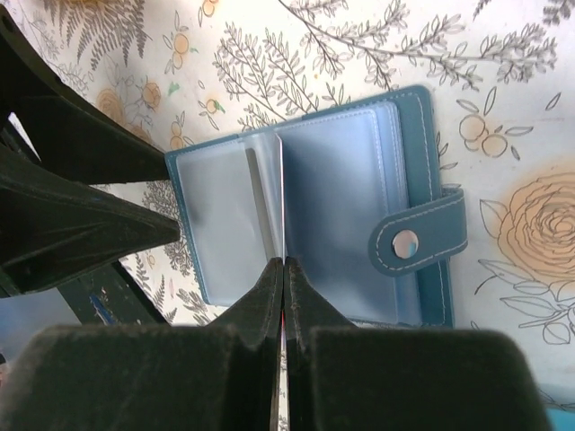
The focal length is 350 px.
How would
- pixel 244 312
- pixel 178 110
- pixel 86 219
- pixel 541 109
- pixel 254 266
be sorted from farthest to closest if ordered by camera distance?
pixel 178 110
pixel 254 266
pixel 86 219
pixel 541 109
pixel 244 312

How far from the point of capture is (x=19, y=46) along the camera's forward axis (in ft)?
0.571

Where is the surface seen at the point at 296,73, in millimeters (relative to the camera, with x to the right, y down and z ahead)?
(4, -71, 171)

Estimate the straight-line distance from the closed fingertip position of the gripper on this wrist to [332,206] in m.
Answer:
0.036

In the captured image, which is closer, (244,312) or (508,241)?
(244,312)

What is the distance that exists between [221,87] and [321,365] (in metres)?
0.195

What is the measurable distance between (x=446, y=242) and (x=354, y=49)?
0.297 feet

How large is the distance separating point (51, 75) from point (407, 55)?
7.27 inches

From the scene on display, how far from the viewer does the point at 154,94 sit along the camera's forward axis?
23.4 centimetres

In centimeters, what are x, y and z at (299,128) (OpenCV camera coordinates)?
(0.5, -4.2, 16.4)

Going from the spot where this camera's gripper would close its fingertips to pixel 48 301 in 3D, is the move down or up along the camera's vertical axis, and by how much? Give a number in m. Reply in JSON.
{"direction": "down", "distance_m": 0.086}

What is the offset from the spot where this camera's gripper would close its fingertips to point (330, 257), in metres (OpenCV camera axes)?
(0.022, -0.001, 0.020)

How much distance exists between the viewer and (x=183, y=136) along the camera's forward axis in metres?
0.227

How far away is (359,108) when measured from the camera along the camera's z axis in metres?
0.146

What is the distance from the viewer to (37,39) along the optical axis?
12.13 inches

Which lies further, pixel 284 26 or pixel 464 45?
pixel 284 26

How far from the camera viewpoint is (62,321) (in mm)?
438

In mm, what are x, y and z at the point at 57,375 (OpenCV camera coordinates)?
(-20, 14, 31)

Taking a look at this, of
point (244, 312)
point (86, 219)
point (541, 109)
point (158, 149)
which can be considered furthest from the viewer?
point (158, 149)

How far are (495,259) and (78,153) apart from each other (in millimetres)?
227

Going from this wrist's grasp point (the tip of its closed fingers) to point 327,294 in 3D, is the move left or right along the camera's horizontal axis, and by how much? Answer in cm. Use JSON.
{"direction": "right", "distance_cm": 2.1}

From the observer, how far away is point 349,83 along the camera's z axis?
0.514 ft

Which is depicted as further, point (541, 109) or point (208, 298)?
point (208, 298)

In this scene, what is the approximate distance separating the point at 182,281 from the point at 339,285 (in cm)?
14.1

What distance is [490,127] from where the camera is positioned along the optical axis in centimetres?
13.0

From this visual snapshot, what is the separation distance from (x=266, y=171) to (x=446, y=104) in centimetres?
8.6

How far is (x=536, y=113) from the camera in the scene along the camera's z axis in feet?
0.397
